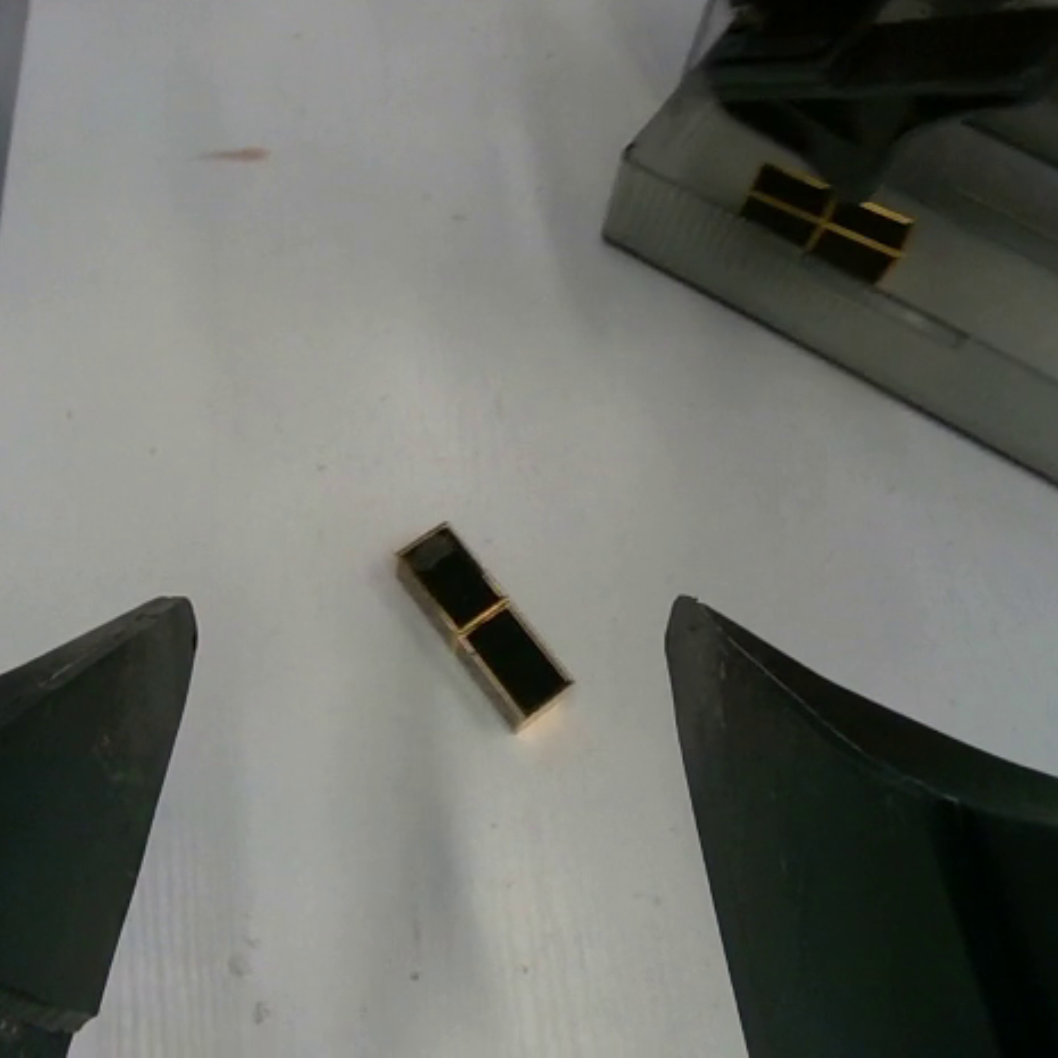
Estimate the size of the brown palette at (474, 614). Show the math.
Physical size ≈ 7.3 cm
Edges: (418, 540), (544, 706)
Size in pixels = sqrt((544 - 418)^2 + (706 - 540)^2) = 208 px
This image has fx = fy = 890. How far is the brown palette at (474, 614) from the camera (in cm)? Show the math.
Depth = focal length * physical size / size in pixels = 890 * 7.3 / 208 = 31.2 cm
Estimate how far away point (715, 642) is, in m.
0.125
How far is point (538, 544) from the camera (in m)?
0.347
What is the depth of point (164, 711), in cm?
14.0
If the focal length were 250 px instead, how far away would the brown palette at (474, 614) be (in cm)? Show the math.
Depth = focal length * physical size / size in pixels = 250 * 7.3 / 208 = 8.8 cm
